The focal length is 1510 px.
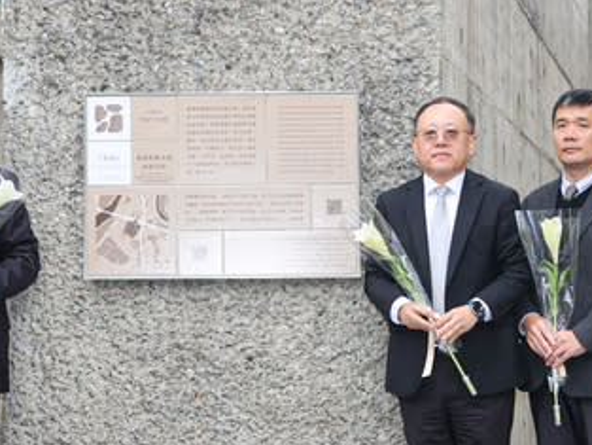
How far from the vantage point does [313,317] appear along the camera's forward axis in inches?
218

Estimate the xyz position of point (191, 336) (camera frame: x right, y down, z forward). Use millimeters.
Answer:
(-384, 419, 5557)

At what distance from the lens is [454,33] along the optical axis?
19.1 ft

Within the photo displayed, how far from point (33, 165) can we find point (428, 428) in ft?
5.80

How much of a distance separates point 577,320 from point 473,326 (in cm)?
36

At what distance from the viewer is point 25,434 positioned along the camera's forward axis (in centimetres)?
556

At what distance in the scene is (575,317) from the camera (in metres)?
5.20

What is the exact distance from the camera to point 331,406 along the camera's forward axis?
18.1 feet

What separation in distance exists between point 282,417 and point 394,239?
82cm

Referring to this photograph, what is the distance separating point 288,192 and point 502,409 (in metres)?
1.12

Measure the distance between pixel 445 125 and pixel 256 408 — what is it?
4.09 feet

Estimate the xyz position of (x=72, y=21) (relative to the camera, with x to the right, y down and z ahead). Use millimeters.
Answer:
(-839, -753, 5659)

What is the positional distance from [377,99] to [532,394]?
121 cm

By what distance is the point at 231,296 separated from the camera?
5560mm

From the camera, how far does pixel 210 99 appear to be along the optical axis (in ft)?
18.4

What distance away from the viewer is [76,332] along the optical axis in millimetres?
5584

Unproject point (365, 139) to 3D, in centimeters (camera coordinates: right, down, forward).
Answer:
(26, -31, 561)

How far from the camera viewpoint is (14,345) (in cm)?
560
